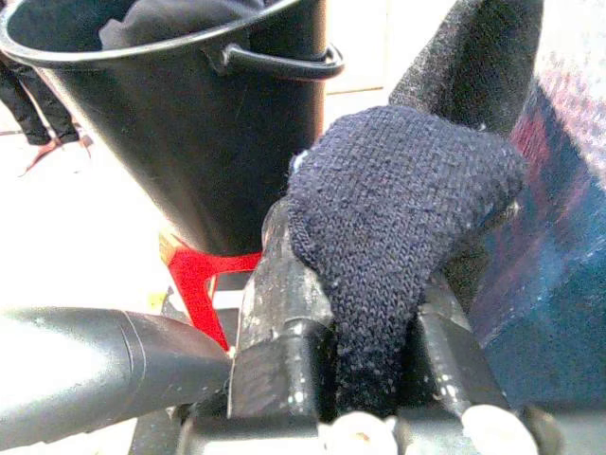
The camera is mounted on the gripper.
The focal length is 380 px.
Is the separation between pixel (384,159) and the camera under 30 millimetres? nope
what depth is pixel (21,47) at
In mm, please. approximately 265 millimetres
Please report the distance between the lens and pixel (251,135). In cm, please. approximately 31.9 centimetres
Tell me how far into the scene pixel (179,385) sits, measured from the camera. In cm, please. approximately 34.5 centimetres
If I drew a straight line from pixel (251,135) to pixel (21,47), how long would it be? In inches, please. approximately 6.6 inches
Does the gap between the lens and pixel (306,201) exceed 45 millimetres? yep
